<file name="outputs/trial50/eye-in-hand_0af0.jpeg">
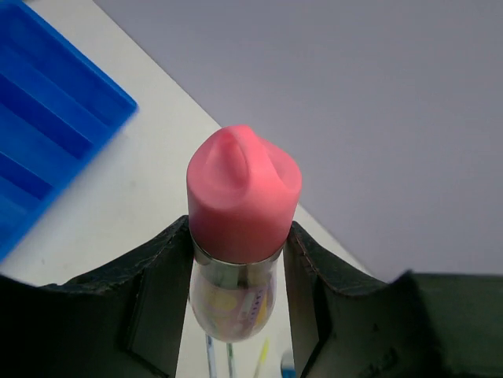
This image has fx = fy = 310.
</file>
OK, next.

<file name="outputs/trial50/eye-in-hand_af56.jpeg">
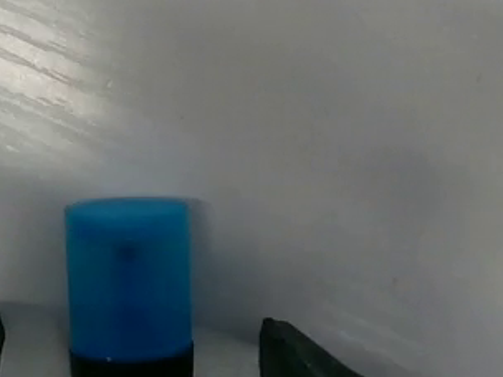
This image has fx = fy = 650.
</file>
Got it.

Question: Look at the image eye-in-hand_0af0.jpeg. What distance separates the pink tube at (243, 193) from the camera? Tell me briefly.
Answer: Estimated at 9.8 cm.

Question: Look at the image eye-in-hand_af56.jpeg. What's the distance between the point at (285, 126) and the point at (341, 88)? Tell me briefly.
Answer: ~1.4 cm

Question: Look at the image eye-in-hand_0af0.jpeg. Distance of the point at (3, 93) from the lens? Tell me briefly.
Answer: I'd estimate 38.5 cm.

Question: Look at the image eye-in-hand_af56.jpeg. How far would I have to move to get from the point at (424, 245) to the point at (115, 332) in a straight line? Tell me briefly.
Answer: Around 7.3 cm.

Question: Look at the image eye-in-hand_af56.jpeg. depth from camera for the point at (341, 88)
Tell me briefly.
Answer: The depth is 14.6 cm.

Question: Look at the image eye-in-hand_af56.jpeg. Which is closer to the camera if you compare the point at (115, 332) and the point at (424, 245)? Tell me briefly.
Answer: The point at (115, 332) is nearer.

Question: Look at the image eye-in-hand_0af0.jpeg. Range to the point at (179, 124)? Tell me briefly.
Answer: Around 62.1 cm.

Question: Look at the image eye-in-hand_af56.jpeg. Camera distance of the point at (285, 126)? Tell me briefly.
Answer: Around 14.6 cm.

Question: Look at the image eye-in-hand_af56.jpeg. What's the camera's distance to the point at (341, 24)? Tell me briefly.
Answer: Maybe 14.4 cm.

